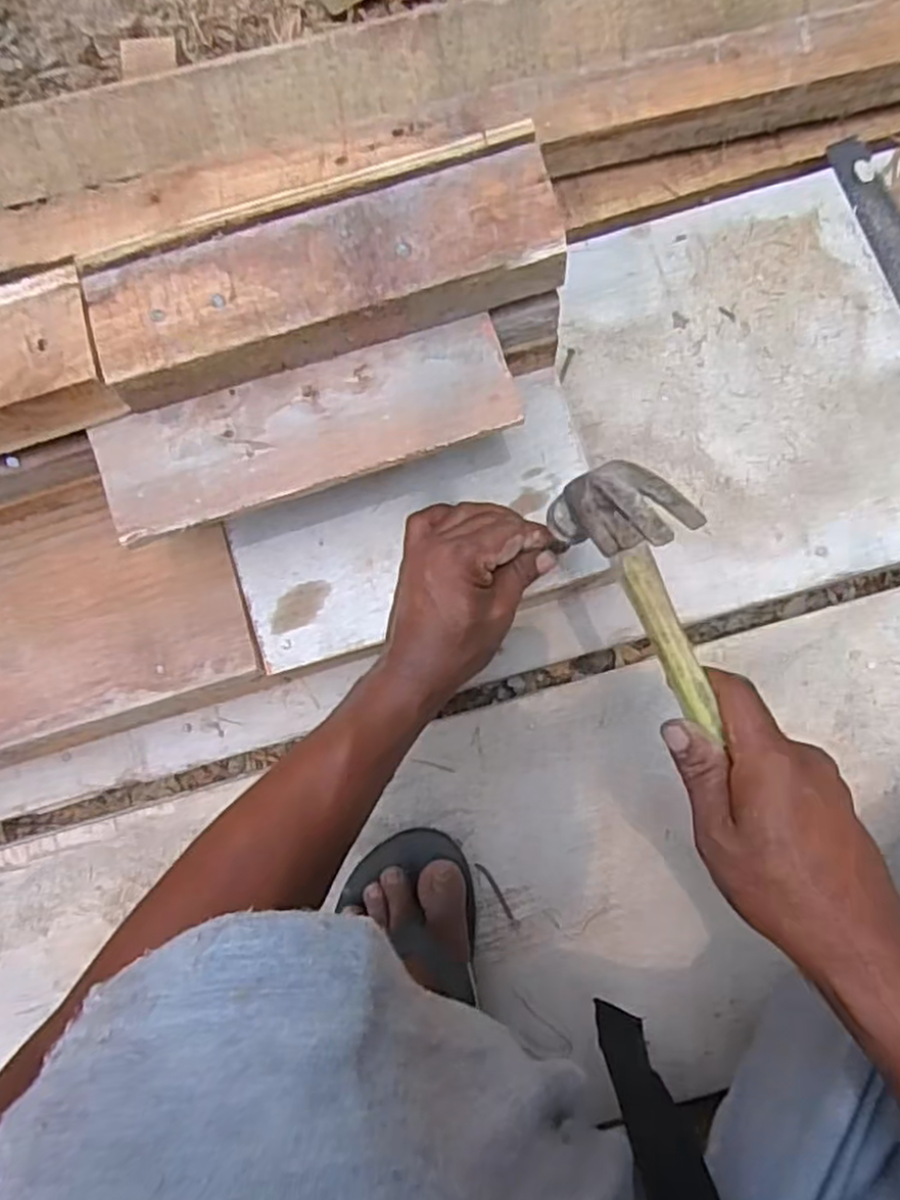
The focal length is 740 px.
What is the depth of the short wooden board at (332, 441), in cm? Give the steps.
Opposite edges: (105, 493), (513, 376)
Physical size: about 23.4 cm
Size in pixels = sqrt((513 - 105)^2 + (493 - 376)^2) = 424 px
Depth = focal length * physical size / size in pixels = 740 * 23.4 / 424 = 40.8 cm
